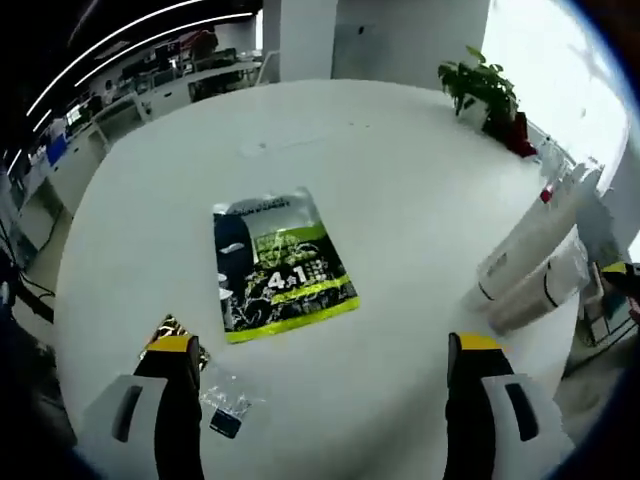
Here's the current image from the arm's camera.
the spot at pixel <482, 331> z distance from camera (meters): 0.16
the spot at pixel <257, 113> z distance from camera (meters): 0.44
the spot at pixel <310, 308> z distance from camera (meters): 0.17
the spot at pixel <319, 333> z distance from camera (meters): 0.16
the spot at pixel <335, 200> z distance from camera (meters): 0.26
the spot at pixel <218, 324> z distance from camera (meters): 0.16
